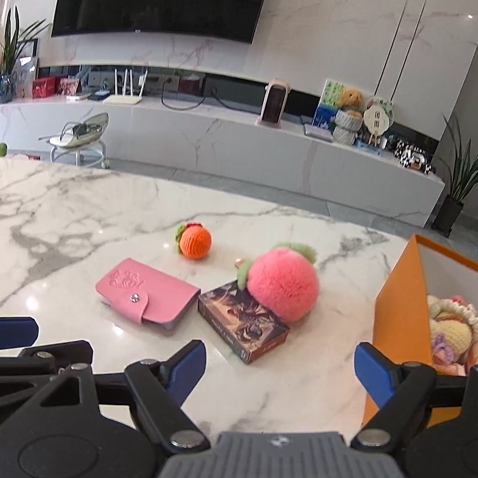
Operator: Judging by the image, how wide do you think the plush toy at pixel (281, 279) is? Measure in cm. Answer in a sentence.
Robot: The plush toy at pixel (281, 279) is roughly 8.8cm across.
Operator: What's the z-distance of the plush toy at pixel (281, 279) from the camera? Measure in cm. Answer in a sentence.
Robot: The estimated depth of the plush toy at pixel (281, 279) from the camera is 32.5cm.
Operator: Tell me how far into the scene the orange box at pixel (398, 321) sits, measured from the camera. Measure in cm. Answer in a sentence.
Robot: Seen from the camera, the orange box at pixel (398, 321) lies at a depth of 31.2cm.
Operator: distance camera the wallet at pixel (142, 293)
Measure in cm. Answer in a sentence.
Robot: The distance from the camera to the wallet at pixel (142, 293) is 30.9cm.
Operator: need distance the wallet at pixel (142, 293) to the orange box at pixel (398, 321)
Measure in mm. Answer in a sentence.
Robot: In the real scene, the wallet at pixel (142, 293) and the orange box at pixel (398, 321) are separated by 267mm, point to point.
